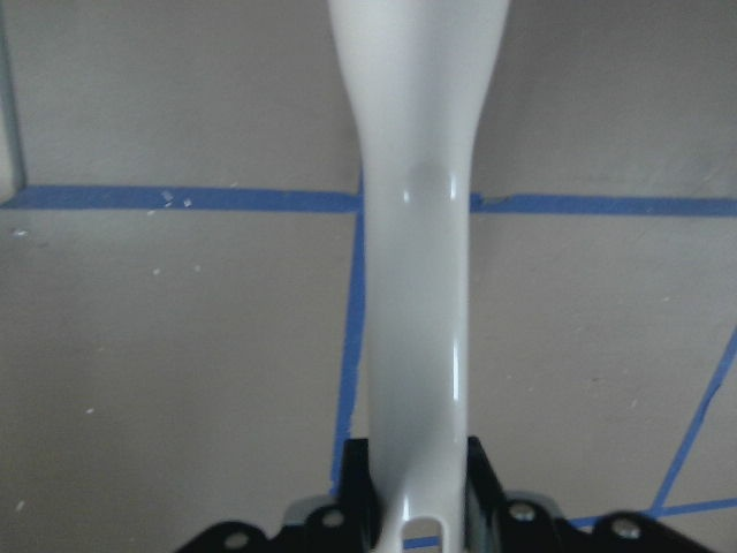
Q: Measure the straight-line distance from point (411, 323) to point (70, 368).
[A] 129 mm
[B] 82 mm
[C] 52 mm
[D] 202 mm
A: [D]
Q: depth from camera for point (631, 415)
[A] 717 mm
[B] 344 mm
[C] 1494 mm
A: [B]
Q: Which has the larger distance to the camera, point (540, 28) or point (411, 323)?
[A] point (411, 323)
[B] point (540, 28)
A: [B]
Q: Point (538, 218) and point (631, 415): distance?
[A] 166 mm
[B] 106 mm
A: [A]
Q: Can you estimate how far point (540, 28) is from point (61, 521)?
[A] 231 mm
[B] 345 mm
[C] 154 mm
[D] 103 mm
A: [B]
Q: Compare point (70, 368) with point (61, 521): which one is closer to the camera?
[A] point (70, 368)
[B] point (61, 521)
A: [A]
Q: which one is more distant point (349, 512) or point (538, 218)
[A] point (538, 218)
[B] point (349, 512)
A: [A]
